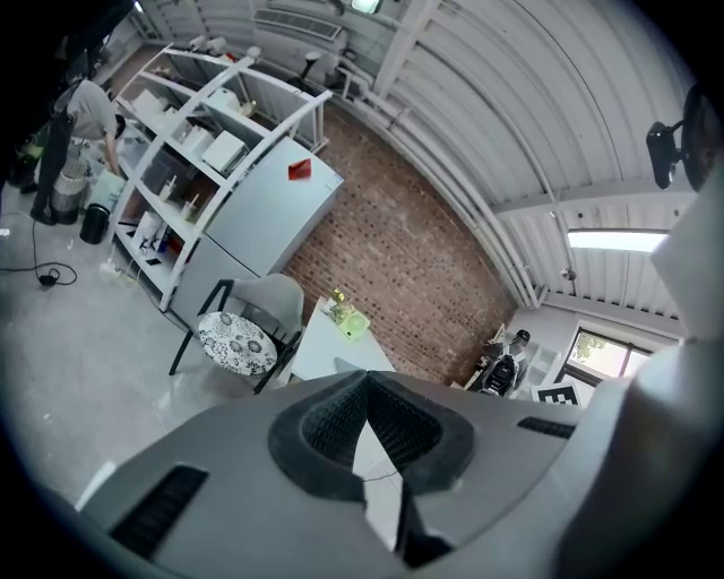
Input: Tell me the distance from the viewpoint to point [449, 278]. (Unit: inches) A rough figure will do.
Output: 83
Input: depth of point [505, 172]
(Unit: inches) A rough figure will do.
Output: 53
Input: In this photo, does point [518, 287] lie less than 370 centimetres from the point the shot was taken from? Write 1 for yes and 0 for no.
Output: 1
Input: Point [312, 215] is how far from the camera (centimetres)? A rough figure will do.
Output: 104
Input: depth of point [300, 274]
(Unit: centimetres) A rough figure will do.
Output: 165
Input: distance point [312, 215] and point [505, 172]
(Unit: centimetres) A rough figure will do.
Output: 204
